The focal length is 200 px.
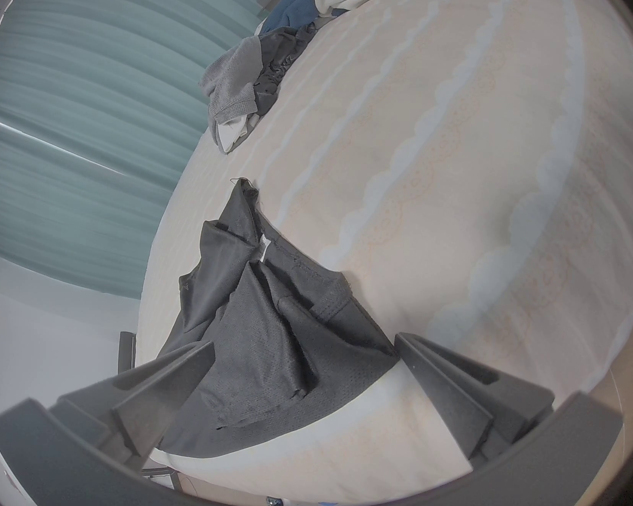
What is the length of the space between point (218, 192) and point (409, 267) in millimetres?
345

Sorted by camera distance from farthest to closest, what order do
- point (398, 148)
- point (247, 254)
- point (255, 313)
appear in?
point (247, 254) → point (255, 313) → point (398, 148)

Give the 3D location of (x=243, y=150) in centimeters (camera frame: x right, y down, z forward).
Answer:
(-12.6, -17.8, 30.5)

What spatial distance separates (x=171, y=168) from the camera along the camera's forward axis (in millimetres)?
1268

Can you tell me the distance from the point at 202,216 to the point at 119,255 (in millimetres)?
2155

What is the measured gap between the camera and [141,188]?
4.063ft

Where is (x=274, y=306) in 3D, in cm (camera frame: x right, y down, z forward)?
(-2.8, 3.6, 13.0)

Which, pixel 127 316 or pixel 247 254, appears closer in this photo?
pixel 247 254

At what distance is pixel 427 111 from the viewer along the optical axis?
103 mm

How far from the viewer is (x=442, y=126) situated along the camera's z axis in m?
0.095

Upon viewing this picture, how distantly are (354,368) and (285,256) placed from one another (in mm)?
98

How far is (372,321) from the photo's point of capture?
99mm

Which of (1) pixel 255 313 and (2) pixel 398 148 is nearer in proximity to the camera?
(2) pixel 398 148

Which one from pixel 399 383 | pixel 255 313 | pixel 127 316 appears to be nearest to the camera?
pixel 399 383

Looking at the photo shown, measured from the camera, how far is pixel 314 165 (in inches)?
6.49

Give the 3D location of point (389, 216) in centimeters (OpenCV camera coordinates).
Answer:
(4.1, -2.0, 10.8)

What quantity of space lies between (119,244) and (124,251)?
104 mm

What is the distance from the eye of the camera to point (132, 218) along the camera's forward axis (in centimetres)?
134.9

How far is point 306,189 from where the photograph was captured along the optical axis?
0.162m

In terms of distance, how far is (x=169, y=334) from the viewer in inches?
12.45

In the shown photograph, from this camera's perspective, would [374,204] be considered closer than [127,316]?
Yes

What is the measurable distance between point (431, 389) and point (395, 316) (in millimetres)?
37

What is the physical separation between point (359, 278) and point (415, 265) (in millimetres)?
32
